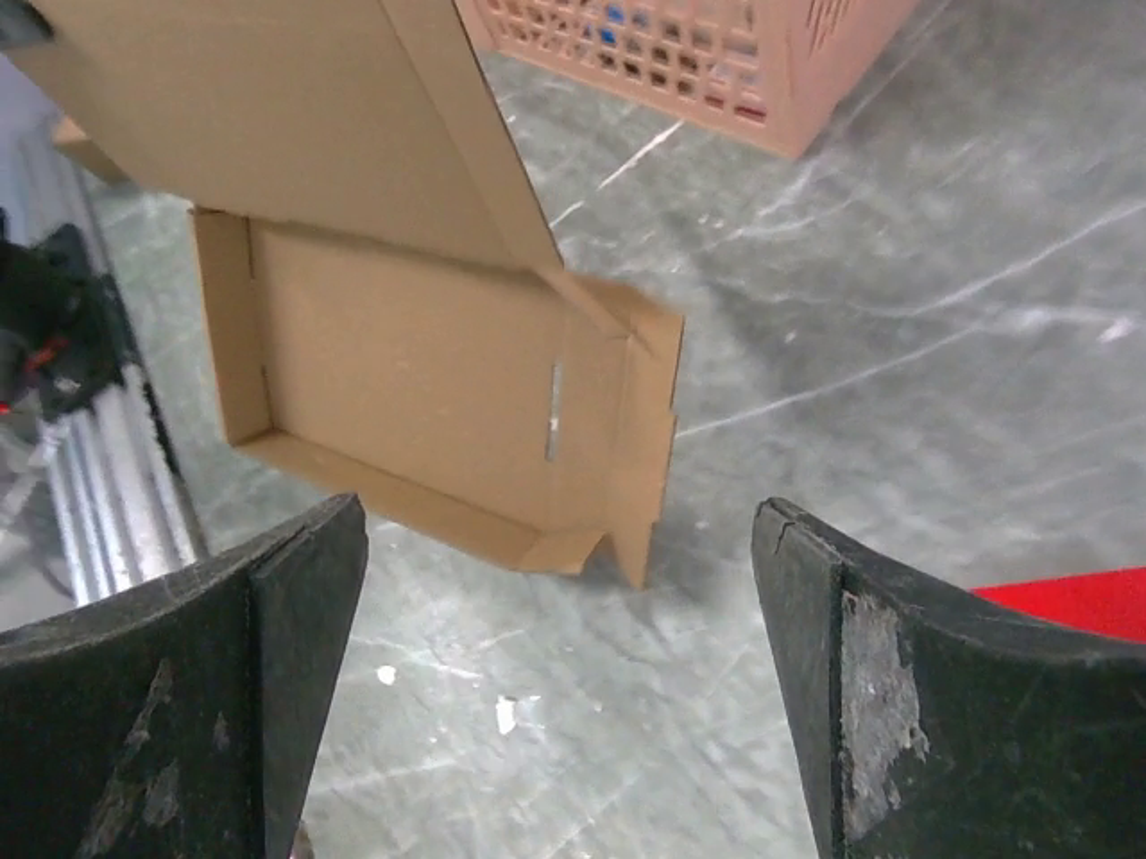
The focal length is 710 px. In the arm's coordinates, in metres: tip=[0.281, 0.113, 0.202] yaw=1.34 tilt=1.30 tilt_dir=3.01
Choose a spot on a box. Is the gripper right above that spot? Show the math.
Box: pixel (416, 358)
Where the gripper would land: (725, 622)
Gap right in the picture ≈ -0.129 m
Gap up in the picture ≈ 0.119 m
Picture right, in the arm's axes = (cos(yaw), sin(yaw)) = (cos(1.34), sin(1.34)) = (0.229, 0.973)
Picture up, in the arm's axes = (-sin(yaw), cos(yaw)) = (-0.973, 0.229)
Move = gap right × picture right + gap up × picture up = -0.129 × (0.229, 0.973) + 0.119 × (-0.973, 0.229) = (-0.145, -0.098) m
New position = tip + move = (0.281, 0.113) + (-0.145, -0.098) = (0.136, 0.015) m
Distance to move = √((-0.145)² + (-0.098)²) = 0.175 m
Lined up (within 0.02 m)? 0.175 ≥ 0.02, so no
